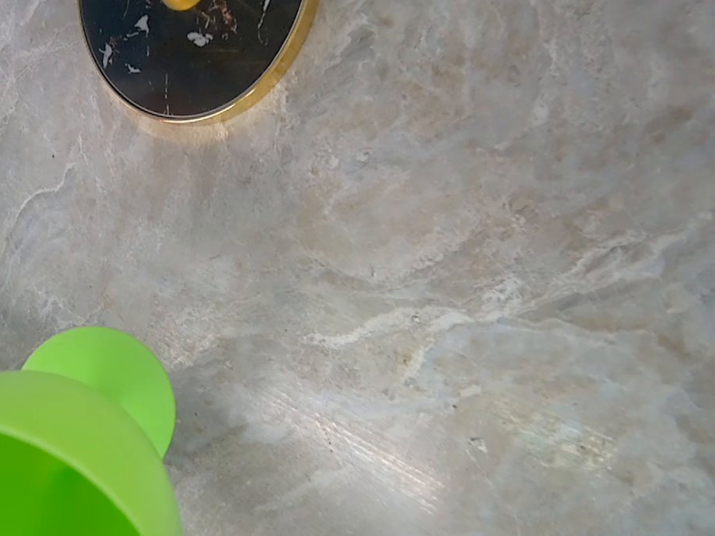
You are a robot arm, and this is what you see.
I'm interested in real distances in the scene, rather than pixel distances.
The distance from point (668, 26) to point (708, 403) is 16.6 cm.
Depth comparison of point (545, 221) and point (34, 338): the farther is point (34, 338).
Point (708, 403) has a depth from the camera of 31.8 cm.
From where the picture was taken, point (668, 26) is about 30.1 cm away.
Point (414, 191) and point (34, 338) are 30.2 cm apart.
Point (89, 114) is at a depth of 34.2 cm.
Measured from the camera, point (351, 385) is 34.0 cm away.
In camera coordinates, point (414, 191) has a depth of 32.2 cm.
